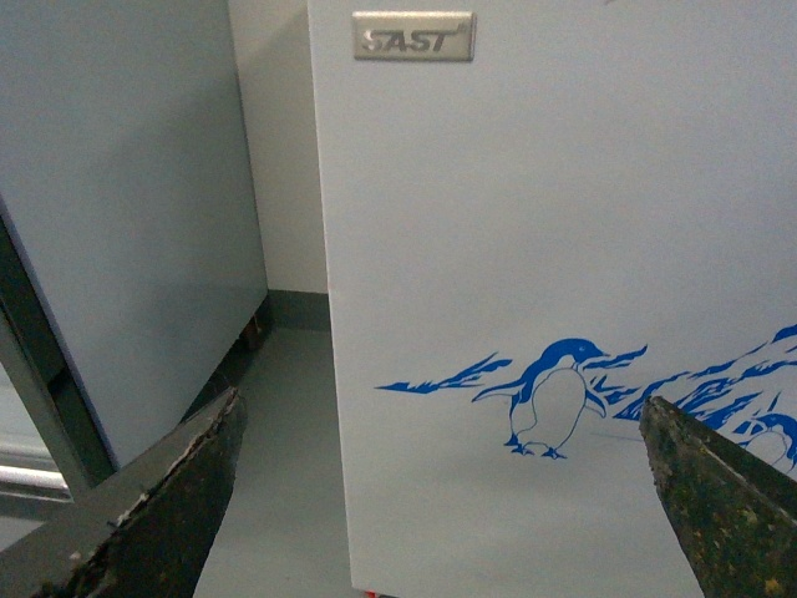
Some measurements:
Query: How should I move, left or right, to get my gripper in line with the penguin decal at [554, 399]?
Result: right
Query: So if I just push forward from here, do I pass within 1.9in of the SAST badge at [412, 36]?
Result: no
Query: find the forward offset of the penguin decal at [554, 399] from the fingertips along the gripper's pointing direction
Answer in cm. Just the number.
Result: 23.1
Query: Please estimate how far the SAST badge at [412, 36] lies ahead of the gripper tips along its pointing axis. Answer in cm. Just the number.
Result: 24.3
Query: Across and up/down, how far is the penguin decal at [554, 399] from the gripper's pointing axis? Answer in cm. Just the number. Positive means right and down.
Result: 11.8, 19.6
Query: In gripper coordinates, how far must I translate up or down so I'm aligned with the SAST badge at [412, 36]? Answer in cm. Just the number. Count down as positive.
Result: -6.1
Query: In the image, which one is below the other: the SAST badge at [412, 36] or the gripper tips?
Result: the gripper tips
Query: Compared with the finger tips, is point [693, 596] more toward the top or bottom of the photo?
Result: bottom
